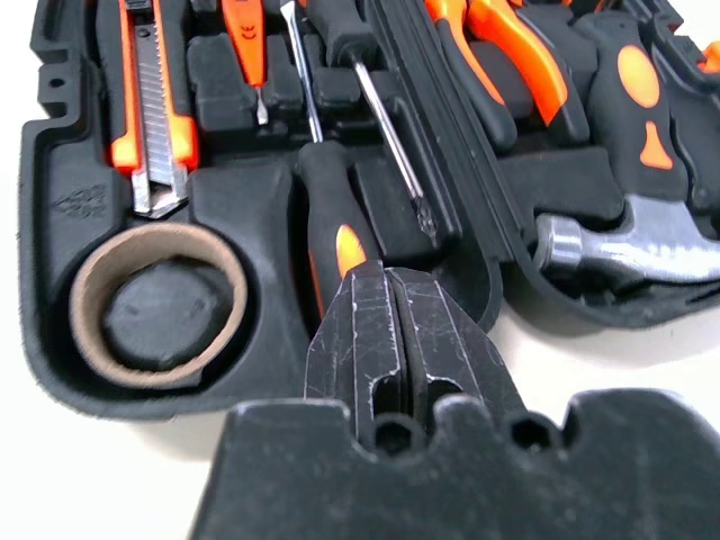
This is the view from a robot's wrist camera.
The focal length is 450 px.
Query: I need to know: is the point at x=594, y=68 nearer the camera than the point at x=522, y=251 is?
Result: No
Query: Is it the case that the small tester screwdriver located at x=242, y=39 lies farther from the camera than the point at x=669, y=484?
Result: Yes
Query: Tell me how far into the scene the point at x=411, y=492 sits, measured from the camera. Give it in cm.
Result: 4.2 centimetres
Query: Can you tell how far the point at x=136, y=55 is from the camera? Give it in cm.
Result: 18.3 centimetres
